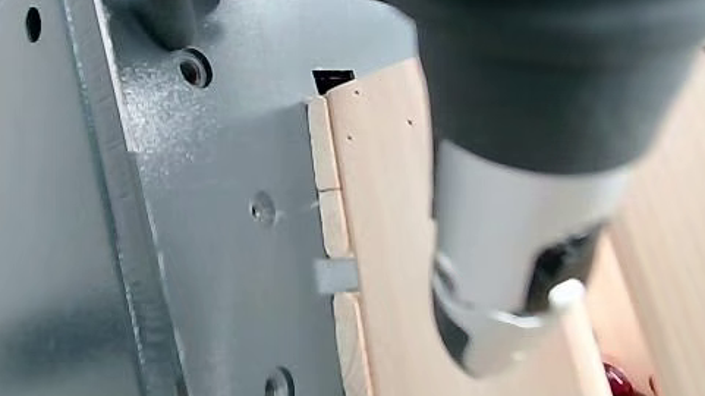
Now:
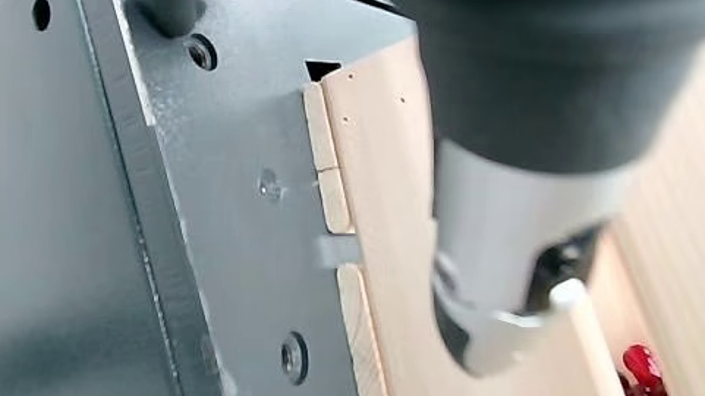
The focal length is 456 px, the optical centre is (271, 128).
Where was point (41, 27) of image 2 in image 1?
[33, 38]
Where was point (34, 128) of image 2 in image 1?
[27, 140]
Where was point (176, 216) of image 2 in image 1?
[154, 250]
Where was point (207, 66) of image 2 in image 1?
[200, 83]
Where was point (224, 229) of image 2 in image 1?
[209, 259]
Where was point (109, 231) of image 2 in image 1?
[92, 254]
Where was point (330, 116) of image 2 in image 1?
[334, 134]
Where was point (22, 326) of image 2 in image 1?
[16, 334]
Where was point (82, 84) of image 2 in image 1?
[69, 101]
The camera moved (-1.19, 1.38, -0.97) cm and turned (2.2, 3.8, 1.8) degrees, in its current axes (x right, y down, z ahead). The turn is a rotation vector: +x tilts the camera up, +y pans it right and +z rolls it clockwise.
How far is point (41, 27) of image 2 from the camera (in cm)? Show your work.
Match in image 1: (33, 38)
Lens distortion: small
Without the rotation = (33, 38) rotated by (-2.2, -3.8, -1.8) degrees = (-8, 61)
Parallax in x = -8 - 41 = -49 px
Pixels from centre = -8 - 271 = -279 px
Depth = (focal length × move right - pixels from centre × move ahead) / parallax = (456 × (-1.19) - (-279) × (-0.97)) / (-49) = (-542.64 - 270.63) / (-49) = -813.27 / (-49) = 16.6 cm
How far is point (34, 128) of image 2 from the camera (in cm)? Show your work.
Match in image 1: (27, 140)
Lens distortion: small
Without the rotation = (27, 140) rotated by (-2.2, -3.8, -1.8) degrees = (-13, 167)
Parallax in x = -13 - 34 = -47 px
Pixels from centre = -13 - 271 = -284 px
Depth = (focal length × move right - pixels from centre × move ahead) / parallax = (456 × (-1.19) - (-284) × (-0.97)) / (-47) = (-542.64 - 275.48) / (-47) = -818.12 / (-47) = 17.4 cm
